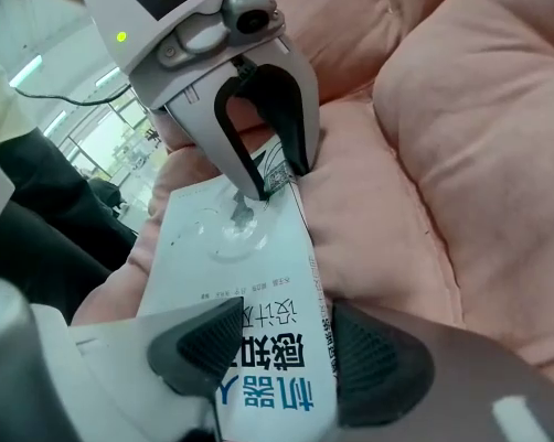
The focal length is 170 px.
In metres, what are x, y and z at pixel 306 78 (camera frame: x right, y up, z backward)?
(0.020, 0.105, -0.100)

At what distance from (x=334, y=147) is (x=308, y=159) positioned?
2.7cm

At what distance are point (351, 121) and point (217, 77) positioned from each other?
12.3 cm

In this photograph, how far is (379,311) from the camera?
0.061 metres

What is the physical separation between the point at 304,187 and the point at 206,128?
0.267ft

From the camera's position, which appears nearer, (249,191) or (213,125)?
(213,125)

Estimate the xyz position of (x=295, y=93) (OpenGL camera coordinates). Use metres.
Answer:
(0.012, 0.096, -0.107)

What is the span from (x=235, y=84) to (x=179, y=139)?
0.701ft

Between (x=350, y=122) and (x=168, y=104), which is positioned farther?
(x=350, y=122)

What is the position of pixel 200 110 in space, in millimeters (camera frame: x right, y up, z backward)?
(-49, 69, -90)

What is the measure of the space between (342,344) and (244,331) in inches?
2.70

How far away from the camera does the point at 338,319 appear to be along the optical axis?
74 millimetres

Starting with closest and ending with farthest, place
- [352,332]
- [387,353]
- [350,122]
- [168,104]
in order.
1. [387,353]
2. [352,332]
3. [168,104]
4. [350,122]

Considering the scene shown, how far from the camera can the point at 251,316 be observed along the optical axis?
0.101 meters

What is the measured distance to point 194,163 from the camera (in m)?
0.241

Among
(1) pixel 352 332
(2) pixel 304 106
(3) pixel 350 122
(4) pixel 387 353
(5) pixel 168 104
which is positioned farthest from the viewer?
(3) pixel 350 122

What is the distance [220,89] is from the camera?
8.6cm

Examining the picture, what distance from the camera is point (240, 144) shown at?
0.359 ft

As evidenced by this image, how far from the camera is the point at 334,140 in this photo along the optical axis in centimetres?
13.5

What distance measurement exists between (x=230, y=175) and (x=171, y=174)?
204mm

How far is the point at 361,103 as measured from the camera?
14.9 cm

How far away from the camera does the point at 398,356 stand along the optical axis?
0.030m

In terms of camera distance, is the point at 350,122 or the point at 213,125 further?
the point at 350,122
